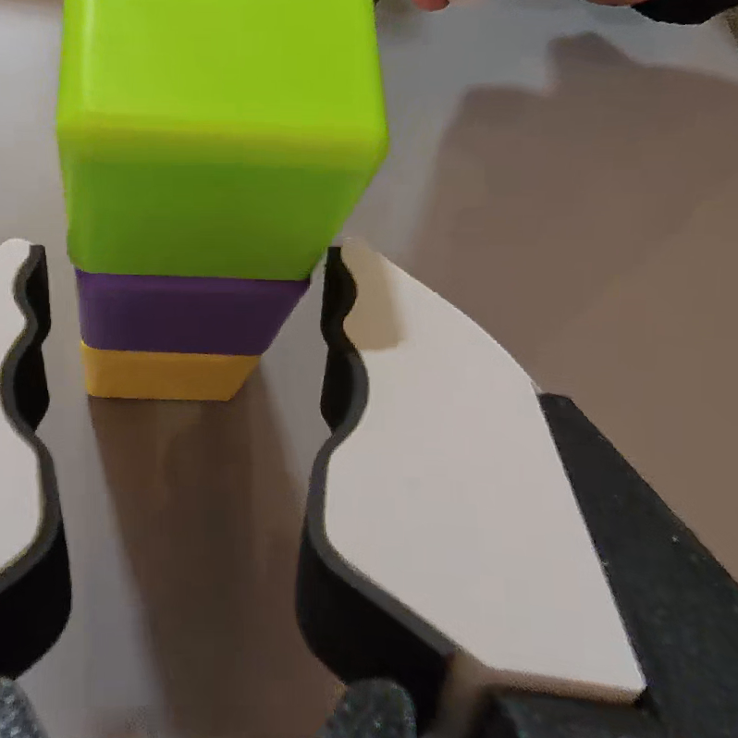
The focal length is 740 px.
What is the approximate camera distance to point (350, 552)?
0.247 feet

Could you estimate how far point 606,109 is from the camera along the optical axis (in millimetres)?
281

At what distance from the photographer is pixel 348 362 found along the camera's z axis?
3.95 inches

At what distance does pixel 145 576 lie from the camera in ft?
0.608

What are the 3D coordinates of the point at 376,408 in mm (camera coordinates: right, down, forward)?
(0, 4, 93)

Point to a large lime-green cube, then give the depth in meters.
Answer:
(220, 79), 0.086 meters

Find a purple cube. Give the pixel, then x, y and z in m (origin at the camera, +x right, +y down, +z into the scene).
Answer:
[187, 312], at (-0.034, -0.011, 0.130)

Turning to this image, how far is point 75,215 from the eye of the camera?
3.80 inches

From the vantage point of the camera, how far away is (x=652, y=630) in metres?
0.076

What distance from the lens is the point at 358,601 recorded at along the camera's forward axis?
0.238 ft

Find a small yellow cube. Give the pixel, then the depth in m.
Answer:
[167,375], 0.168 m

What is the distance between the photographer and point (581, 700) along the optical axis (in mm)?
69
